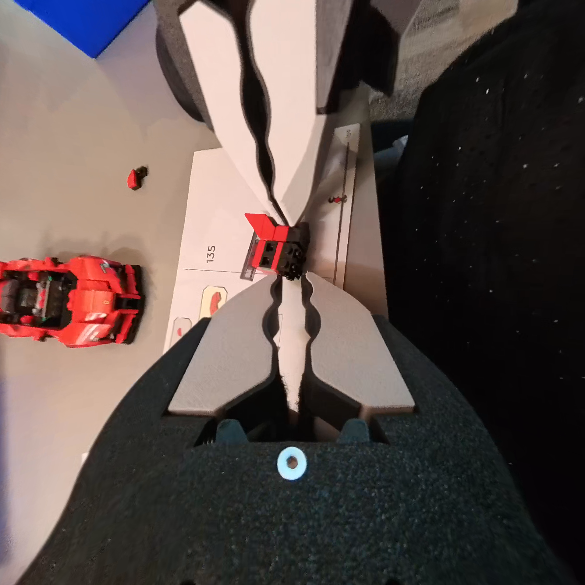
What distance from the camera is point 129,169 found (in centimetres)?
22.3

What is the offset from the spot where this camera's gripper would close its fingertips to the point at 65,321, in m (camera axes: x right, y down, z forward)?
(-0.181, 0.032, 0.052)

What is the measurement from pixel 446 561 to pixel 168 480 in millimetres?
49

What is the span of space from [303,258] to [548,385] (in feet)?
0.384

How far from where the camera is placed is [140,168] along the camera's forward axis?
8.29 inches

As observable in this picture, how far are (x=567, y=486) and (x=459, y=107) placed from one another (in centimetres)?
18.0

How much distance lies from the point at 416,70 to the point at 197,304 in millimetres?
1122

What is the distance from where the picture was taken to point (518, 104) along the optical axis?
4.59 inches

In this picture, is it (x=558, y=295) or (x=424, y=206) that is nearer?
(x=558, y=295)

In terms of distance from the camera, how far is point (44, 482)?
0.718ft

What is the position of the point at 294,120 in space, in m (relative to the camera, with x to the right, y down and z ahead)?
(0.001, -0.069, 0.098)

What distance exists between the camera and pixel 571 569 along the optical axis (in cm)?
9.0

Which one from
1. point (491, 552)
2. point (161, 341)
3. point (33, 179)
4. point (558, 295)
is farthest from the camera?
point (33, 179)

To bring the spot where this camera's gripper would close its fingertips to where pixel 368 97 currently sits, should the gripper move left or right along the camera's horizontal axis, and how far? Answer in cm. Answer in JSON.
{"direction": "right", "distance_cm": 4.6}

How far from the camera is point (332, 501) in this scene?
45mm

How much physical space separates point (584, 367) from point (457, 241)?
6.6 cm

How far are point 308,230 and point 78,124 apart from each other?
0.300m

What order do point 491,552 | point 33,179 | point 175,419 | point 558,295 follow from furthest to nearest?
point 33,179
point 558,295
point 175,419
point 491,552

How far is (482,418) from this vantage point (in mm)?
108

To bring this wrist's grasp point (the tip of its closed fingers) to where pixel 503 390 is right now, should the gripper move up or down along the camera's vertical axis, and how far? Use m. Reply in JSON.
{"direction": "down", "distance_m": 0.050}

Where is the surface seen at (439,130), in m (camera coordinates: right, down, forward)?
(0.084, -0.093, 0.141)

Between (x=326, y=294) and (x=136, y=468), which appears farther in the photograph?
(x=326, y=294)

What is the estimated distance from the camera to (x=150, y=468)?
0.053 metres

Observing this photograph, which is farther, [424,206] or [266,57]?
[424,206]

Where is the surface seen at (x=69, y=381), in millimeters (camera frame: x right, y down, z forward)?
(-201, 81, 221)

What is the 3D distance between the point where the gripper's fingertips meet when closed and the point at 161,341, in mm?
117

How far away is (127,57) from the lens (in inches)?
9.57
